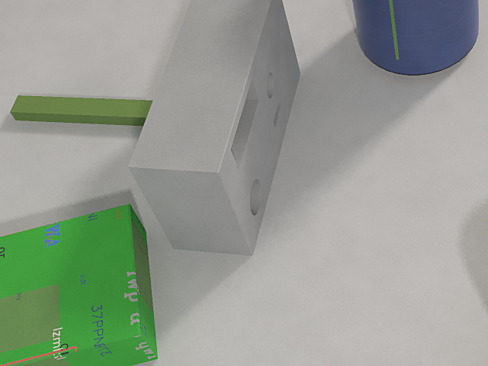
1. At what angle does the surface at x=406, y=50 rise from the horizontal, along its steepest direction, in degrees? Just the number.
90
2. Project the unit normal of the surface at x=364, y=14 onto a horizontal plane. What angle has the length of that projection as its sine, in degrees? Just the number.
90
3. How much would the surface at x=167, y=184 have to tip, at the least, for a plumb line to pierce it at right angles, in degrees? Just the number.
90
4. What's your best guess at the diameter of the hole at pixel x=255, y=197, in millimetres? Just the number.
17
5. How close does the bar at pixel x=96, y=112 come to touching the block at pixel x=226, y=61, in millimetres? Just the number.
32
